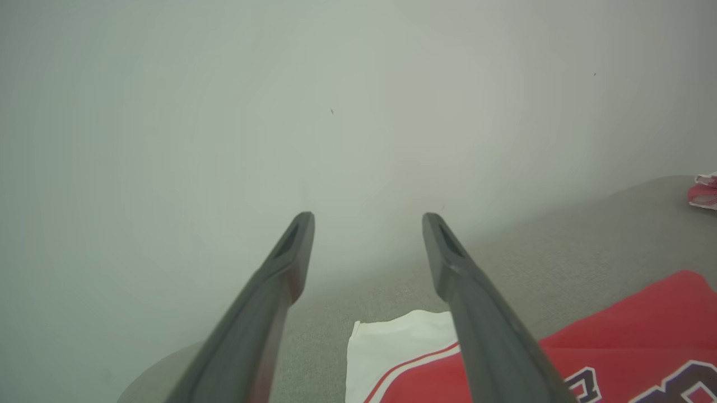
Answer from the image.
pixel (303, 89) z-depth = 42.8 cm
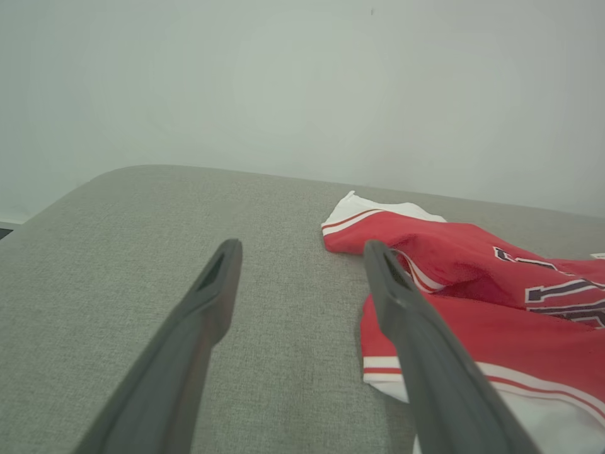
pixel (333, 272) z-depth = 27.1 cm
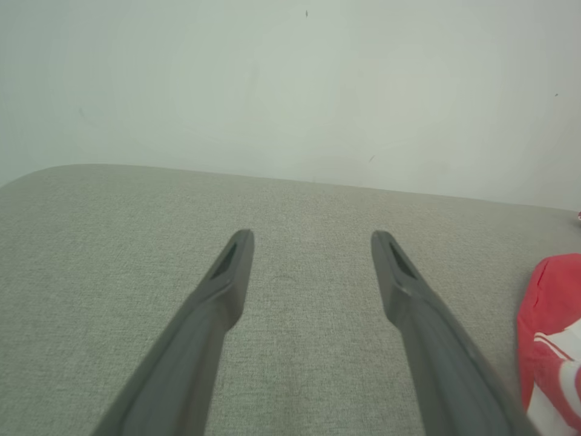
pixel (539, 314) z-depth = 23.2 cm
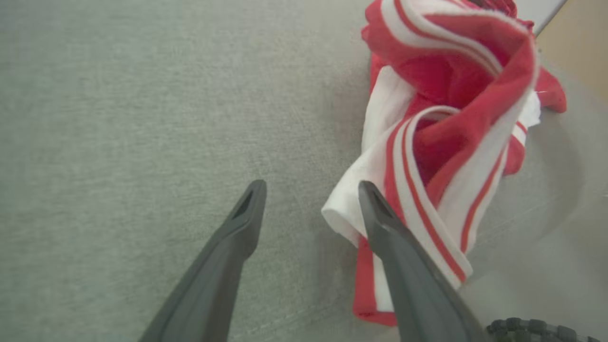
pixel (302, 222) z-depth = 11.8 cm
